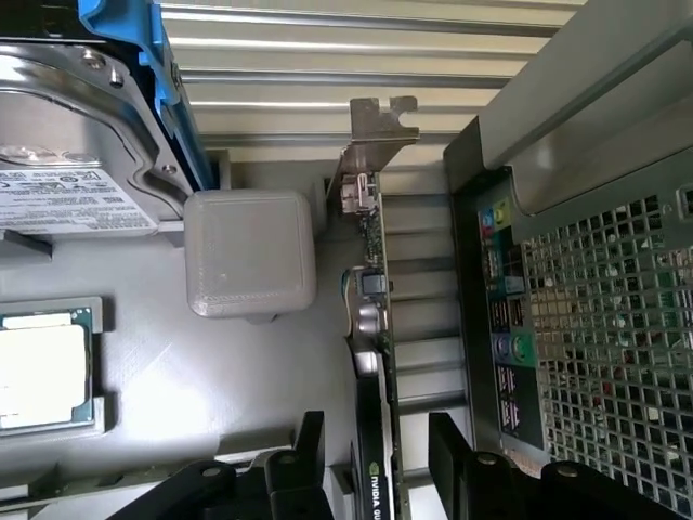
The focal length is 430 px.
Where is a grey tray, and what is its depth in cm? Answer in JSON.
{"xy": [271, 367], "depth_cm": 22.5}
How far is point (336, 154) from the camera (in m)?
0.256
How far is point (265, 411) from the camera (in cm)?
22.1
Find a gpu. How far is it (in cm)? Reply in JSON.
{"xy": [371, 454], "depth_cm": 15.4}
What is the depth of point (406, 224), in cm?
25.6
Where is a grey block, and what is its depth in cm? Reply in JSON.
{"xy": [250, 255], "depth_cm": 9.3}
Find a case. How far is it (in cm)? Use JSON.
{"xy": [574, 324], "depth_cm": 17.3}
